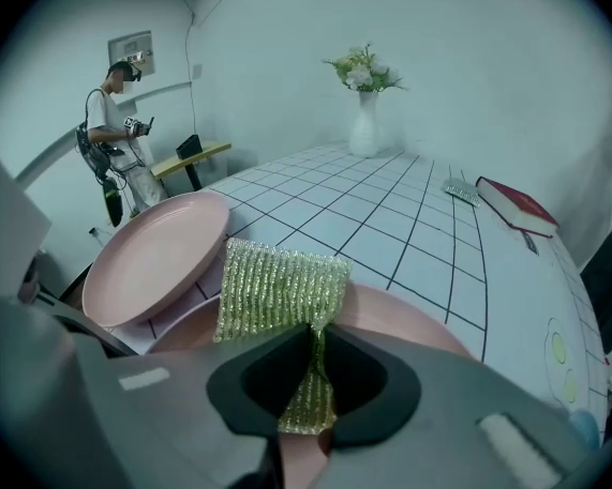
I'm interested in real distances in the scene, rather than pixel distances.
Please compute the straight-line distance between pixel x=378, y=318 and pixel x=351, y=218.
about 15.4 centimeters
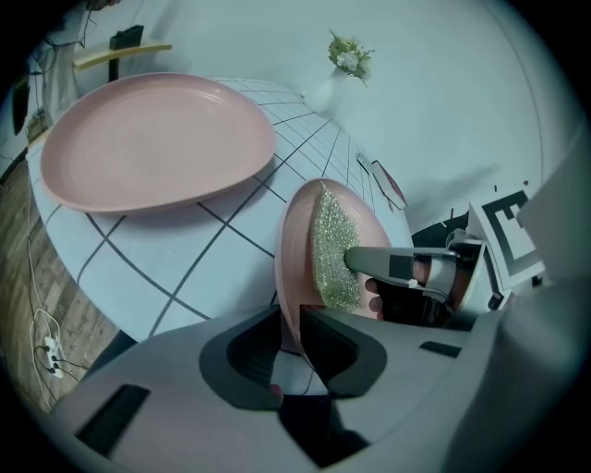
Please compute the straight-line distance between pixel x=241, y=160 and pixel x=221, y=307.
about 14.1 centimeters
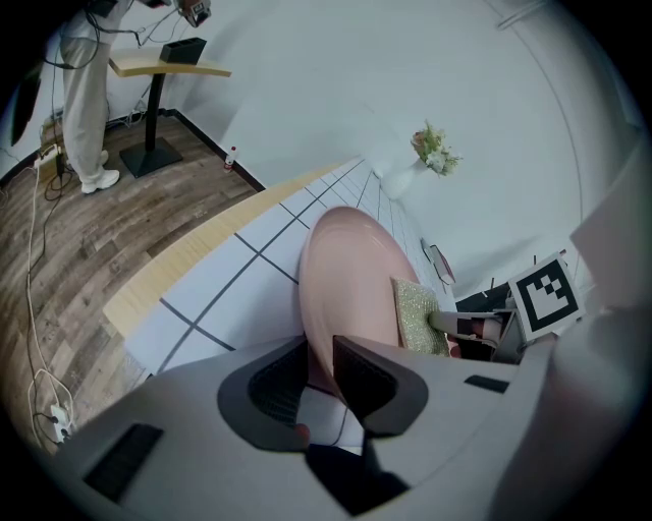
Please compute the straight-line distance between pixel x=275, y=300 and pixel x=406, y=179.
about 65.6 centimeters
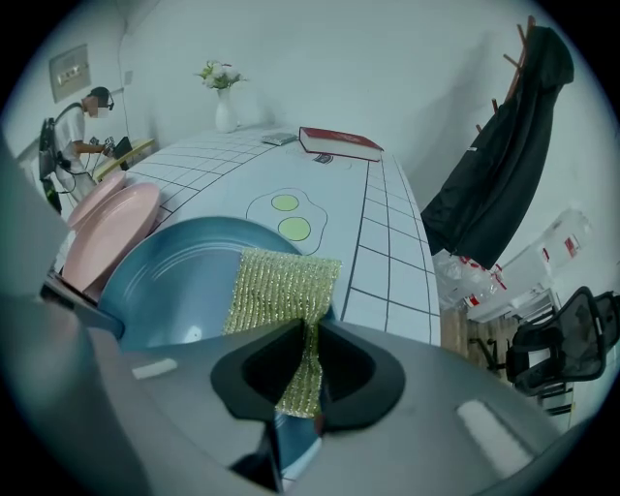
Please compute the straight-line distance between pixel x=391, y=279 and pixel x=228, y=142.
about 62.6 centimeters
